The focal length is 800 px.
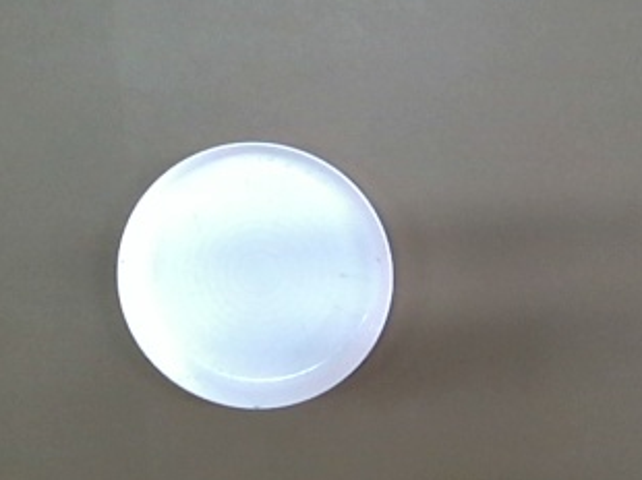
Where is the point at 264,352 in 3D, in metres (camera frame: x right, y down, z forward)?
(-0.039, 0.079, 0.572)

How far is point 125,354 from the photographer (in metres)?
0.580

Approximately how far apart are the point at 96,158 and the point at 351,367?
0.224 m

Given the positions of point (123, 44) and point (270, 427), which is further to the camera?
point (270, 427)

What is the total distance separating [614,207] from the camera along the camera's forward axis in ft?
1.790

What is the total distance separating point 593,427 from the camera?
575 millimetres

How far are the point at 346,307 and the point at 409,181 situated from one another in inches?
3.88

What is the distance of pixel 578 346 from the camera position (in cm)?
56.4

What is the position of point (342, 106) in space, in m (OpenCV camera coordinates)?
(0.015, -0.090, 0.542)

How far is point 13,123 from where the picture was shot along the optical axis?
21.80 inches

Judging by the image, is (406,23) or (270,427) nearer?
(406,23)

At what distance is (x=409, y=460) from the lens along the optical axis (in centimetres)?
58.5

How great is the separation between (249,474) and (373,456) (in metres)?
0.091

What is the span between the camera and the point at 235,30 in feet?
1.758

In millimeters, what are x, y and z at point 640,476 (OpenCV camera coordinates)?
(239, 178, 580)

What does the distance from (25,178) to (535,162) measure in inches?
13.65

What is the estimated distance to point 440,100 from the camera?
538mm

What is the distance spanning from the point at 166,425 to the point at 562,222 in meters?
0.316

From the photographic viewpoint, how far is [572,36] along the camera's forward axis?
526 mm

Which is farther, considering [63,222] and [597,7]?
[63,222]

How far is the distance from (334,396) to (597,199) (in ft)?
0.764
